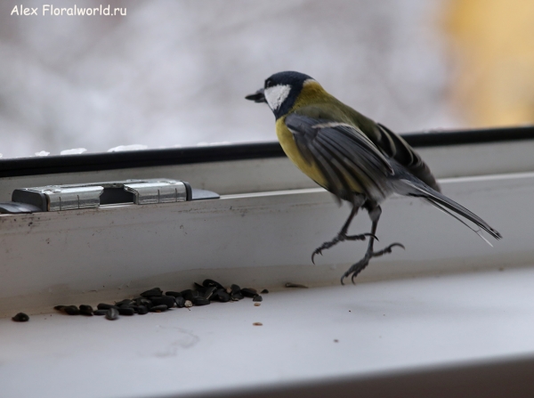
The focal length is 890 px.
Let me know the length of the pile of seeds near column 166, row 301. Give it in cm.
11.8
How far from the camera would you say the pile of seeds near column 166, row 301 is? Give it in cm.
40.6
